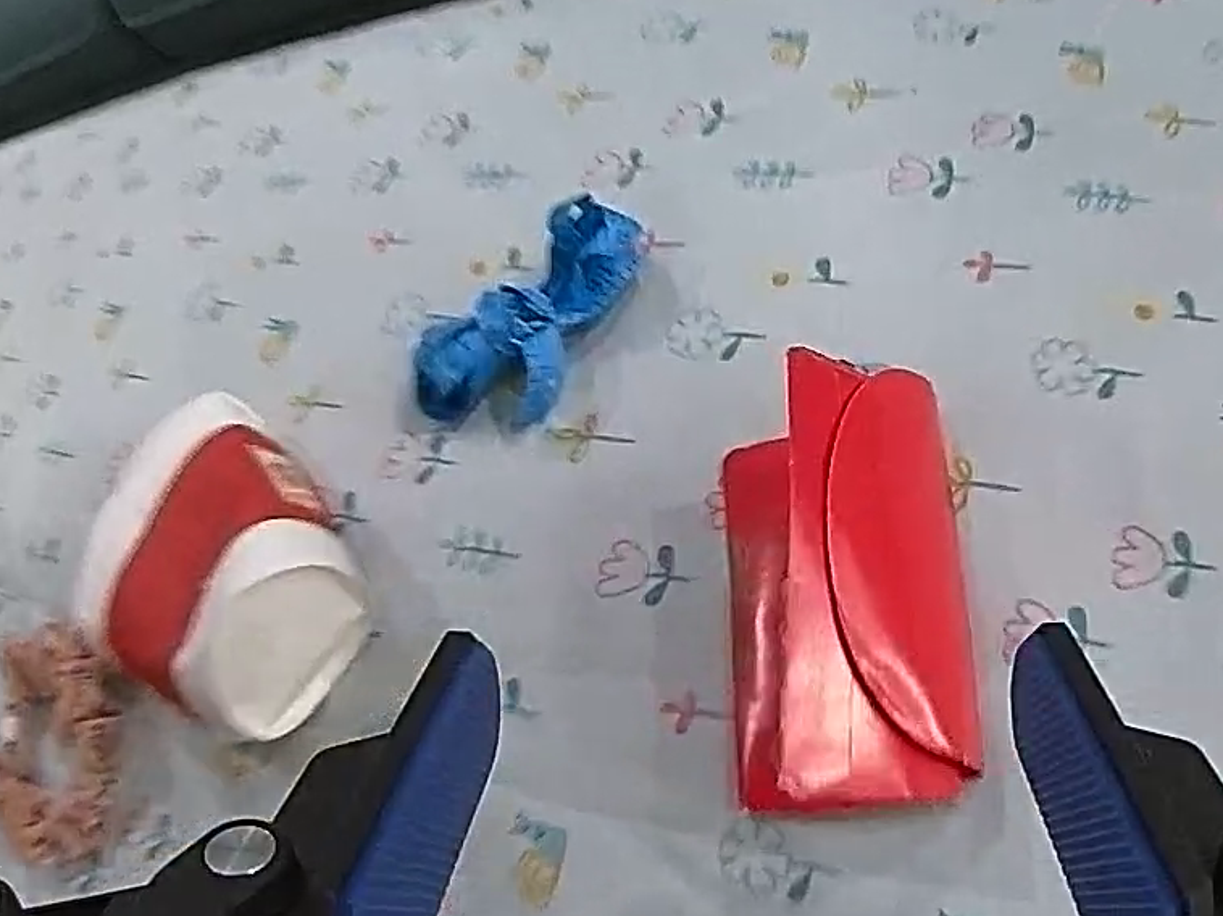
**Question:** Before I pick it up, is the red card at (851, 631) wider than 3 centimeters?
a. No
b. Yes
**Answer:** b.

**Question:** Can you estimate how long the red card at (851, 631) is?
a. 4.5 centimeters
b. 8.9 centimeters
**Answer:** b.

